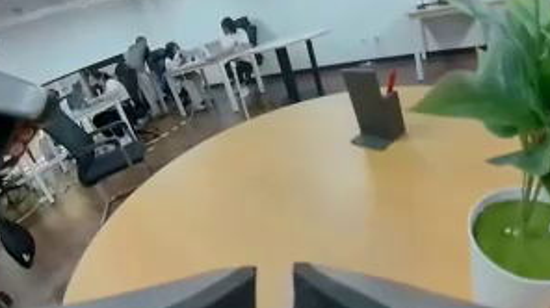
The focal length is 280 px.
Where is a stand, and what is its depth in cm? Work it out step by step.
Location: (378, 108)
Edges: (353, 111), (399, 105)
Span in the image = √((399 - 353)² + (111 - 105)²) = 46 px
Actual span ≈ 9.3 cm
Depth = focal length × actual span / span in the image = 280 × 9.3 / 46 = 56.6 cm
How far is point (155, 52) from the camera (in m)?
4.787
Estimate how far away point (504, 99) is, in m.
0.146
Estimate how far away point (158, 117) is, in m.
5.017
